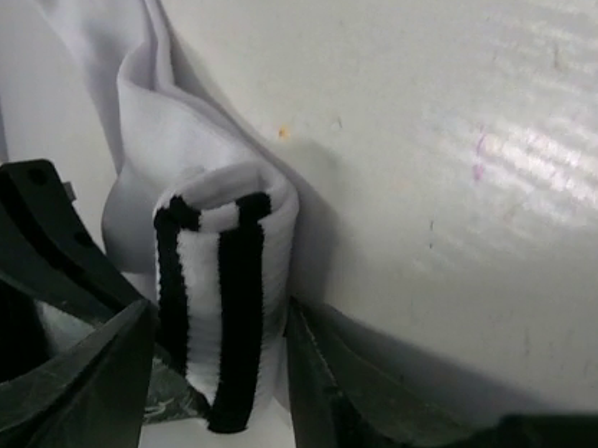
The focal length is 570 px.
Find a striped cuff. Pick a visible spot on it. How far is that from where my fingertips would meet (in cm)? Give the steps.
Where the fingertips would meet: pixel (218, 315), depth ≈ 14.9 cm
Striped cuff: pixel (224, 223), depth ≈ 12.5 cm
Ahead = object depth - fingertip depth = 12.5 - 14.9 = -2.4 cm
Right of the fingertips ≈ 0.2 cm
Down from the fingertips ≈ -2.3 cm
Total distance = sqrt(ahead^2 + right^2 + down^2) = sqrt((-2.4)^2 + 0.2^2 + (-2.3)^2) = 3.3 cm
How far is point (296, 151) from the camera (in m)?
0.14
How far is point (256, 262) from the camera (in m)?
0.13
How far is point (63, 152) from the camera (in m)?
0.37
